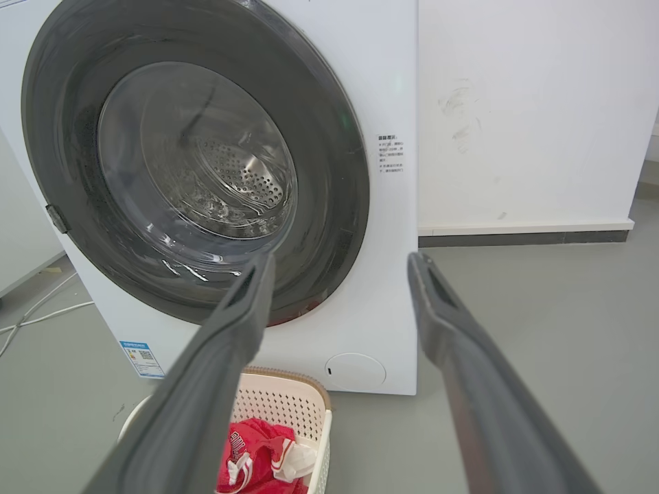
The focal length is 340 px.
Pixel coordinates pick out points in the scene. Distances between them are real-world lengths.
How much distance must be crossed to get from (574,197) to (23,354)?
165.2cm

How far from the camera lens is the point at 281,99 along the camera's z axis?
381mm

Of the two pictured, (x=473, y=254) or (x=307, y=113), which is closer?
(x=307, y=113)

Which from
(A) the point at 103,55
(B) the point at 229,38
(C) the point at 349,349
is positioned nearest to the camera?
(B) the point at 229,38

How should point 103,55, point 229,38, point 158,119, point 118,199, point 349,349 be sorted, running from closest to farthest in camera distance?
point 229,38, point 103,55, point 158,119, point 118,199, point 349,349

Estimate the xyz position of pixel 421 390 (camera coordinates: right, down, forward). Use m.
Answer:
(0.186, 0.292, 0.690)

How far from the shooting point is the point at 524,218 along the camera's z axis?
1029mm

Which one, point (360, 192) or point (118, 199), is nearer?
point (360, 192)

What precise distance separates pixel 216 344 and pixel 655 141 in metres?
1.818

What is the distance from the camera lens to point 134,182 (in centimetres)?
54.7

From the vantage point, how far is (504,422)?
0.200ft

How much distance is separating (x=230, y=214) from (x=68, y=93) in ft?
0.856

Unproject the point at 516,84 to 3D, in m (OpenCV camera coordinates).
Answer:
(0.482, -0.420, 0.857)

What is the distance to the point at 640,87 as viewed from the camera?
32.13 inches

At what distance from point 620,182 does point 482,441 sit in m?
1.210

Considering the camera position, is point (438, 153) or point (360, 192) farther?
point (438, 153)

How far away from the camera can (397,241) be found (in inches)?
18.80

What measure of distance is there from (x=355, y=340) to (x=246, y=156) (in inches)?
13.91

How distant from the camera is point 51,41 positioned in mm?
383

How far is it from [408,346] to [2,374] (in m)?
1.072

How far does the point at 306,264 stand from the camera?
0.484 metres

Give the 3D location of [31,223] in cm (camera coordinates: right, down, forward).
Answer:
(-107.9, -8.6, 121.1)

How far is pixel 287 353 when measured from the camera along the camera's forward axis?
64.0 centimetres
